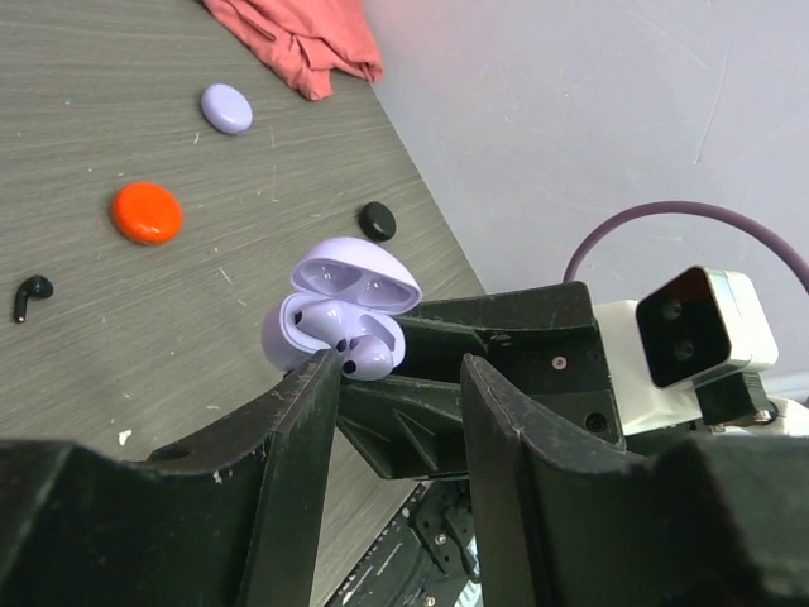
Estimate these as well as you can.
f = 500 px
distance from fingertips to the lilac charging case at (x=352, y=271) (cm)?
3.2

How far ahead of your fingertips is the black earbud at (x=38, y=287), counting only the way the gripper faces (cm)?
12.2

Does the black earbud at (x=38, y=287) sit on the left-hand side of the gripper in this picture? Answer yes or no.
yes

